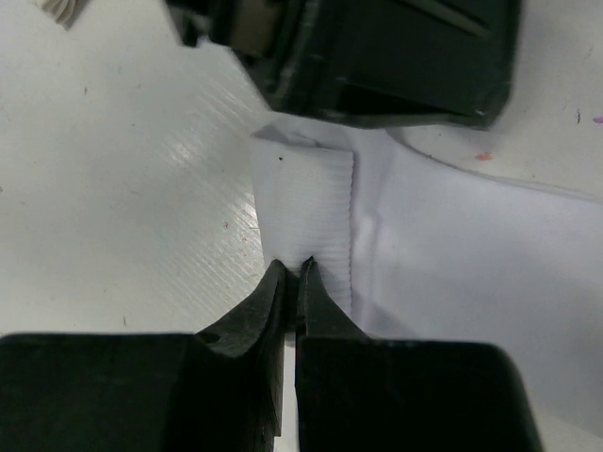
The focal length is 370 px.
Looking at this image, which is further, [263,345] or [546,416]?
[546,416]

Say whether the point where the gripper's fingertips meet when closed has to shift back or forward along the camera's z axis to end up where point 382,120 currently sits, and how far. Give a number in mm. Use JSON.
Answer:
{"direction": "back", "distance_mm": 63}

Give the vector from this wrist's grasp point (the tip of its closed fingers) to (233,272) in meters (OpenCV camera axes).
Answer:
(-0.032, 0.005, 0.031)

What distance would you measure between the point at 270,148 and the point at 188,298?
0.094 meters

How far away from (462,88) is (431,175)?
0.059 meters

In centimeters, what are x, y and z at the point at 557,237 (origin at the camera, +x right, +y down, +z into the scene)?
(9.6, 0.5, 14.2)

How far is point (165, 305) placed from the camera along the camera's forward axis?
192 millimetres

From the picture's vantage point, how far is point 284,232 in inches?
5.42

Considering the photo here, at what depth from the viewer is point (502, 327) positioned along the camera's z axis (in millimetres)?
150

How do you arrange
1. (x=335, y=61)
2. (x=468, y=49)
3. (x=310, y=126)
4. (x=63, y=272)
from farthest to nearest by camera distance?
1. (x=63, y=272)
2. (x=310, y=126)
3. (x=468, y=49)
4. (x=335, y=61)

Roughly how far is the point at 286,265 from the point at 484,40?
93 millimetres

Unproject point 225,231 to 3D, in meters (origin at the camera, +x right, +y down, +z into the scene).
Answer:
(-0.040, 0.003, 0.180)

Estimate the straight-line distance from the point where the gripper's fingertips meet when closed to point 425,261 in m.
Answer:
0.055

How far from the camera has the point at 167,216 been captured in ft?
0.616

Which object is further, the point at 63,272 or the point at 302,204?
the point at 63,272

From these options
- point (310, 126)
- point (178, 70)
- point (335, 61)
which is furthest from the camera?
point (178, 70)

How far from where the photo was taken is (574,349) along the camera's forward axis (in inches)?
5.66

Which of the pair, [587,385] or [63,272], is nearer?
[587,385]

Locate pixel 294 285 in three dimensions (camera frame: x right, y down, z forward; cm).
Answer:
(-0.5, 2.0, 11.9)

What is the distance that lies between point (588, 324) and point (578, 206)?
46 mm

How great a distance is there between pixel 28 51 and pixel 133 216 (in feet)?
0.369

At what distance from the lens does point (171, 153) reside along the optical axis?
0.184m

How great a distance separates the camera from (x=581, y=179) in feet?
0.455

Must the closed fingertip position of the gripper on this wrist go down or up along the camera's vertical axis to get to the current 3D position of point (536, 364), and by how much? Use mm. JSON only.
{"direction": "down", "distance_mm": 38}

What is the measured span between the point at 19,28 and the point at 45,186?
8.9cm

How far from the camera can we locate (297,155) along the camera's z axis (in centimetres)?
13.5

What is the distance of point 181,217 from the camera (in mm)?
186
